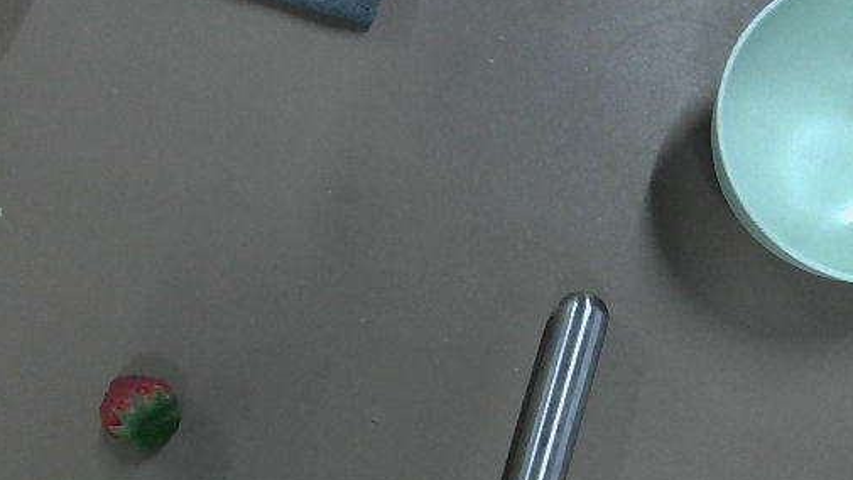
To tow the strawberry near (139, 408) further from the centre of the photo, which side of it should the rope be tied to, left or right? Left
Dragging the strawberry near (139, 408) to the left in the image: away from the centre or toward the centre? Away from the centre
